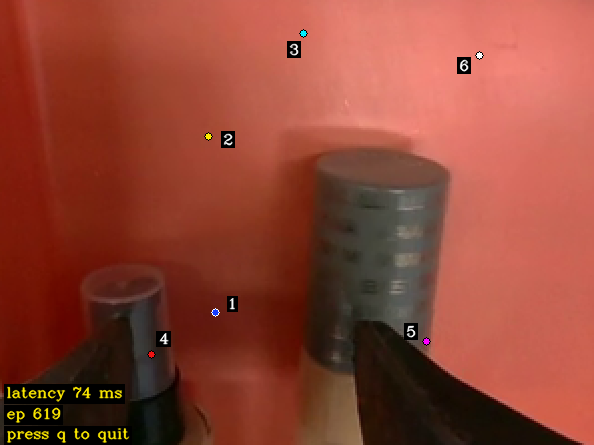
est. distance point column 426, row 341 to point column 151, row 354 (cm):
6.4
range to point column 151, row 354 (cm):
16.3
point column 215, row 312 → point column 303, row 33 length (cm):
7.1
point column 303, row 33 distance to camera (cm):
16.2
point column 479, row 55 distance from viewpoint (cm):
17.0
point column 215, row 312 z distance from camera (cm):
18.2
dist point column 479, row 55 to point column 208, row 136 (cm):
6.6
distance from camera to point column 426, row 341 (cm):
17.2
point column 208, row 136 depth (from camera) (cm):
16.7
